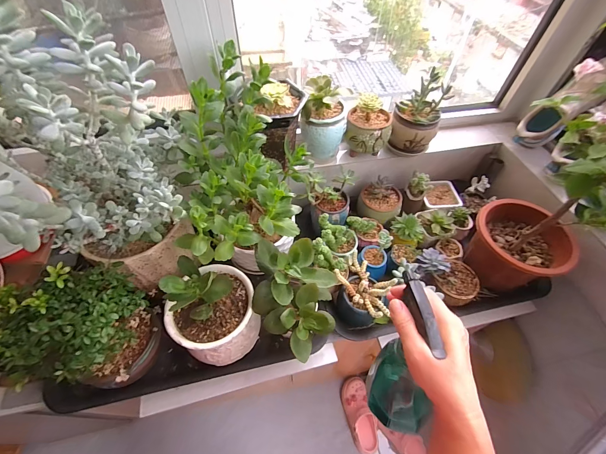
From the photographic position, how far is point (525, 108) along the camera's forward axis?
817mm

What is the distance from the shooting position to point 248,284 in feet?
1.727

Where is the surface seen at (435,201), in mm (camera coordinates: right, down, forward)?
(368, -70, 789)

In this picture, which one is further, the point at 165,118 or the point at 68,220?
the point at 165,118

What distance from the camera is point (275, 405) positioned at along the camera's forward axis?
119.7 cm

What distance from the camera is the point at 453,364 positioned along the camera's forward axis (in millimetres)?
268

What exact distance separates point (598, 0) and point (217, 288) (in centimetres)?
94.0

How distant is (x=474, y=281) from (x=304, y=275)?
1.399 ft

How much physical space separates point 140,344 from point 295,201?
449 millimetres

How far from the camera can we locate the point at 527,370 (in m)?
0.857

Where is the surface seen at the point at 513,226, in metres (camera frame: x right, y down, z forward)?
(0.506, -0.002, 0.683)

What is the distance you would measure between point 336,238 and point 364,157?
0.244 m

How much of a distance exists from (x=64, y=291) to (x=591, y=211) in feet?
2.823

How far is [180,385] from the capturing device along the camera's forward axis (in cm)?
56.6

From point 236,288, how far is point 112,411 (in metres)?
1.024

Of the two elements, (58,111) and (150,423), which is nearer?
(58,111)

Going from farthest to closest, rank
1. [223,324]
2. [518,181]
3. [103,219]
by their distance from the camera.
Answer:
[518,181] → [223,324] → [103,219]

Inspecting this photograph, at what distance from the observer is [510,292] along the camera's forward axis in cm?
68.3

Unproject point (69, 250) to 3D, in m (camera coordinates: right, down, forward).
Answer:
(-0.350, 0.036, 0.426)

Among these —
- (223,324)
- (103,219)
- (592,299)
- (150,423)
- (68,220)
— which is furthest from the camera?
(150,423)

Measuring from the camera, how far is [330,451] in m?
1.142

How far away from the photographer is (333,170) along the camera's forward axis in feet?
2.211

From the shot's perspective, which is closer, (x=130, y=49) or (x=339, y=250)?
(x=130, y=49)
